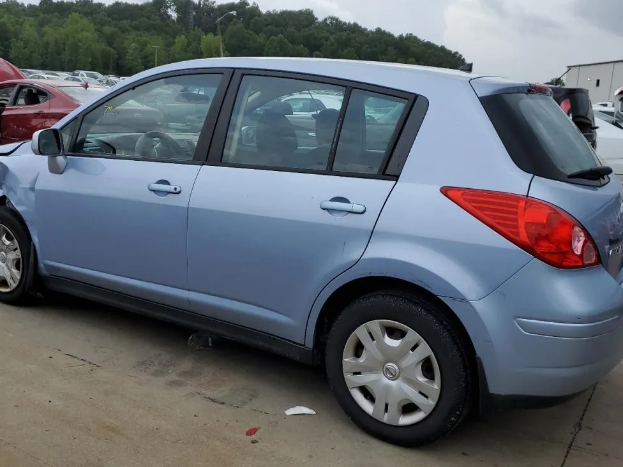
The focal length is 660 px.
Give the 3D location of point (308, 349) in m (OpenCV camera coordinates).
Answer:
(-0.01, 0.57, 3.22)

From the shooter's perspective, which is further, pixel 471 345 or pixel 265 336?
pixel 265 336

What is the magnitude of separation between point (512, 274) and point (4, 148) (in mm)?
3722

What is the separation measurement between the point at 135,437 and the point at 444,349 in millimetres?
1441

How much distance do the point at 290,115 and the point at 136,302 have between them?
56.9 inches

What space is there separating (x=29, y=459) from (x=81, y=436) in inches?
9.6

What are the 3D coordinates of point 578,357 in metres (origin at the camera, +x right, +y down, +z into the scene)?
(1.07, 0.50, 2.64)

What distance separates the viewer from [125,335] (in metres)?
4.18

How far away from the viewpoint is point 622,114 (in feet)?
40.0

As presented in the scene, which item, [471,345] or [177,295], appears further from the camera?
[177,295]

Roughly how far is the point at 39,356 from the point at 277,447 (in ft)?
5.41

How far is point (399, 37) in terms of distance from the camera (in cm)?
2624

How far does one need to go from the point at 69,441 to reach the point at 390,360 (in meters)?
1.47

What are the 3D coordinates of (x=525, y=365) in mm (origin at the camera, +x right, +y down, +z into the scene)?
(863, 533, 2654)

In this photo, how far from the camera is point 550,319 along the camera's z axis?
2.58m

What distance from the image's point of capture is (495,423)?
329cm

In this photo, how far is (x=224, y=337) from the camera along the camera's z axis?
3576 millimetres

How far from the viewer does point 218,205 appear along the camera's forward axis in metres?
3.33

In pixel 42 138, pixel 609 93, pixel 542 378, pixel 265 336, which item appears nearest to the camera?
pixel 542 378

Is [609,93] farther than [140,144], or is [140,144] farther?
[609,93]

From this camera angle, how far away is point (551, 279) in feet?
8.50

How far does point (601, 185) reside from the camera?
10.0 feet

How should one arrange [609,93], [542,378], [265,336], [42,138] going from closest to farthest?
[542,378]
[265,336]
[42,138]
[609,93]
